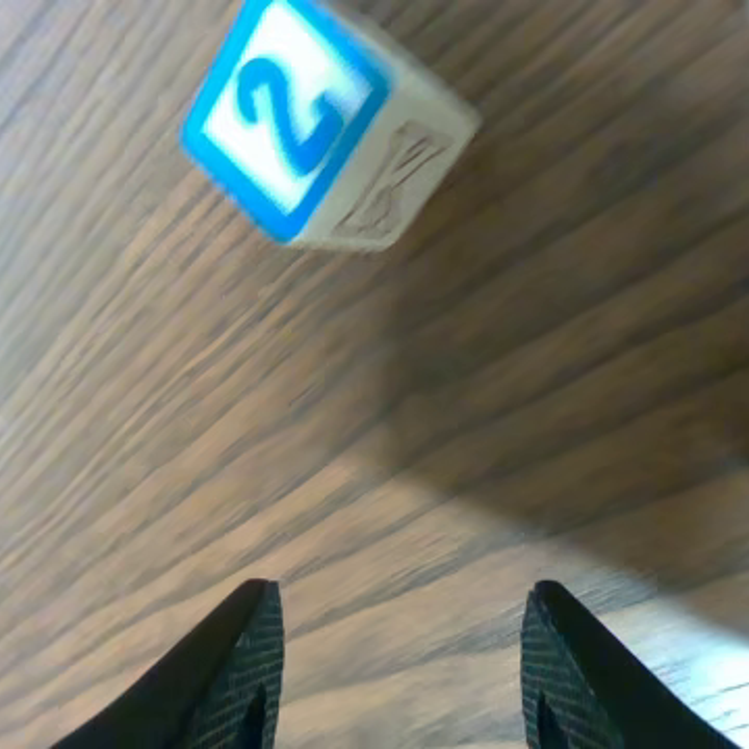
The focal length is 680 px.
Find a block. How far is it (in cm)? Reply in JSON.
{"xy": [329, 132], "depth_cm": 9.7}
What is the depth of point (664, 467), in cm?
10.9
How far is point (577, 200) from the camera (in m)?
0.111
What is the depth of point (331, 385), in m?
0.140
